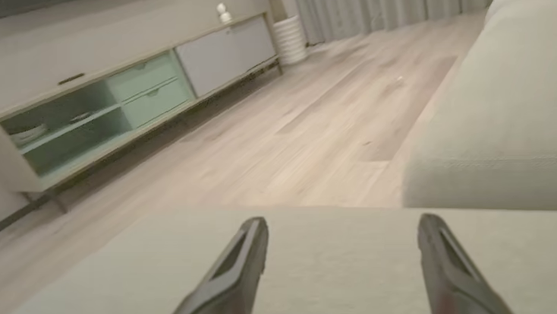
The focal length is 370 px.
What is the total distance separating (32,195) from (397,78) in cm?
203.1

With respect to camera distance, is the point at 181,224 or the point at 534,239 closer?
the point at 534,239

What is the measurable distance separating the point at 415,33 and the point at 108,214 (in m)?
2.654

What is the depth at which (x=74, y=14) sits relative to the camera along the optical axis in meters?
2.315

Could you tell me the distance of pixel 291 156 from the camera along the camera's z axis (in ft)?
5.224

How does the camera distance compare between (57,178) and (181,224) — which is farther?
(57,178)

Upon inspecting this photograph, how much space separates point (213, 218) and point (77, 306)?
0.174 m

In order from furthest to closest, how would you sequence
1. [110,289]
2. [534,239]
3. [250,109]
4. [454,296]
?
[250,109], [110,289], [534,239], [454,296]

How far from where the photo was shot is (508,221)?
11.58 inches

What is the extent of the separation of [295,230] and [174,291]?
0.430ft

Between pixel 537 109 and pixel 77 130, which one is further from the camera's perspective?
pixel 77 130

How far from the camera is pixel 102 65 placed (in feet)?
7.922

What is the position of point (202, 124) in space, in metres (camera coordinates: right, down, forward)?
(-0.482, -0.206, 2.584)

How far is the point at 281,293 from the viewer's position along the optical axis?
11.87 inches

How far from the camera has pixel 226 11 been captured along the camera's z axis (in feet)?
10.466

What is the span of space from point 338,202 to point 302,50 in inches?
104.02

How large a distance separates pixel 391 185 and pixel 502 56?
1.653 ft

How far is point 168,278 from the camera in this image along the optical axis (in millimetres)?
391

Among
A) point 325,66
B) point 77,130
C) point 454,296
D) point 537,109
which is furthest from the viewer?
point 325,66

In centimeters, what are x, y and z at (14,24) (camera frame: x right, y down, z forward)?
(-128.8, -64.3, 209.2)

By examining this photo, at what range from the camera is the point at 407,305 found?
0.239 meters

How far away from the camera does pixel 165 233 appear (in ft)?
1.657

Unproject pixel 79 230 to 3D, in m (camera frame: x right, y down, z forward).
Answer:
(-0.822, 0.312, 1.663)
